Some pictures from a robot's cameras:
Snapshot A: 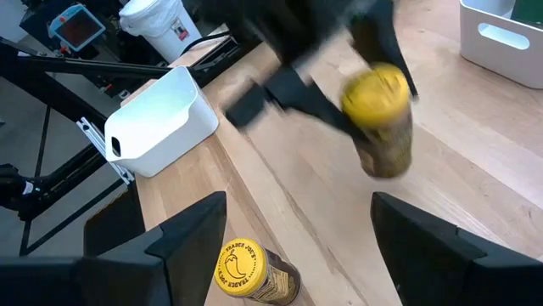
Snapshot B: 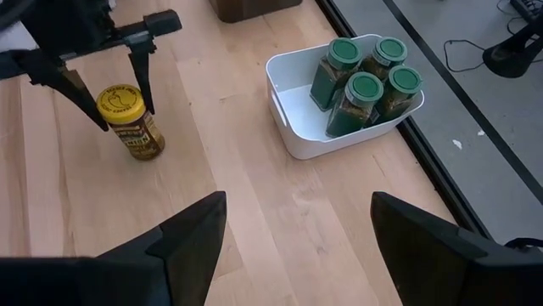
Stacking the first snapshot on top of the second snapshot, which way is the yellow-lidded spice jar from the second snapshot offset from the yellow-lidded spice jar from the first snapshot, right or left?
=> left
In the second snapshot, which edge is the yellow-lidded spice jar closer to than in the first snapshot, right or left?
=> left
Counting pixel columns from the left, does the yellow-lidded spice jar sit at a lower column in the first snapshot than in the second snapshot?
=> no
